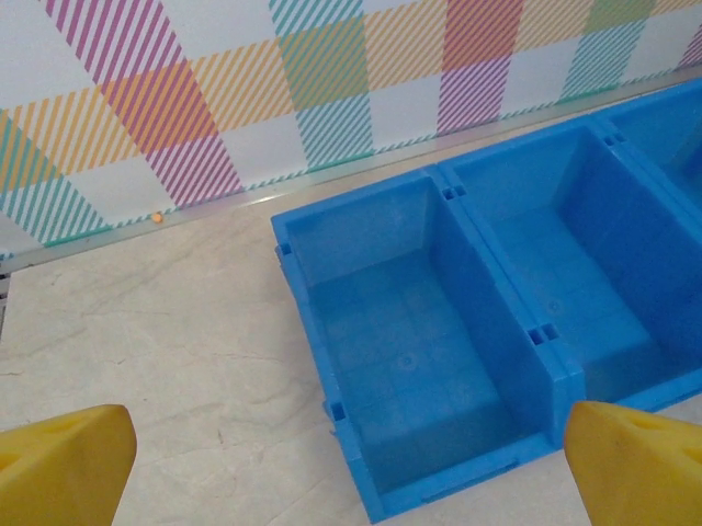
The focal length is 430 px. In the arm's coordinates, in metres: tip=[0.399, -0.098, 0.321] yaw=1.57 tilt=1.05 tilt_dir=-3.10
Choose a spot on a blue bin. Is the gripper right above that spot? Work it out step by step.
Blue bin: pixel (450, 389)
Where the gripper would land: (377, 508)
Error right in the picture ≈ 0.068 m
Error up in the picture ≈ 0.097 m
Picture right, in the arm's axes = (cos(yaw), sin(yaw)) = (cos(1.57), sin(1.57)) = (0.001, 1.000)
Picture up, in the arm's axes = (-sin(yaw), cos(yaw)) = (-1.000, 0.001)
Move = error right × picture right + error up × picture up = 0.068 × (0.001, 1.000) + 0.097 × (-1.000, 0.001) = (-0.097, 0.068) m
Target = tip + move = (0.399, -0.098) + (-0.097, 0.068) = (0.302, -0.030) m
Length of the move = √((-0.097)² + 0.068²) = 0.118 m
Lined up (within 0.02 m)? 0.118 ≥ 0.02, so no
